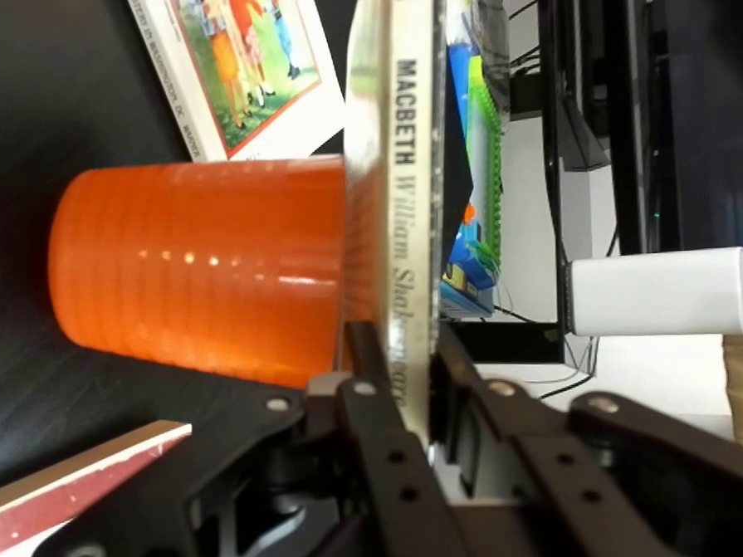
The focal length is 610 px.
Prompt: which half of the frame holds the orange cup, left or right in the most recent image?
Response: left

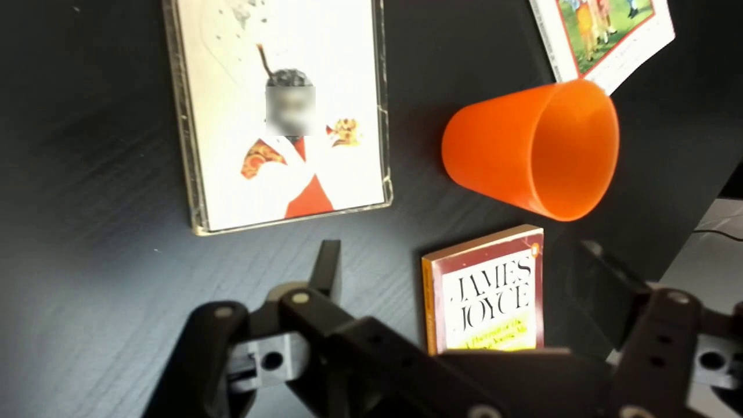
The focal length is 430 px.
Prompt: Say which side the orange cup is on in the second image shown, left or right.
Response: right

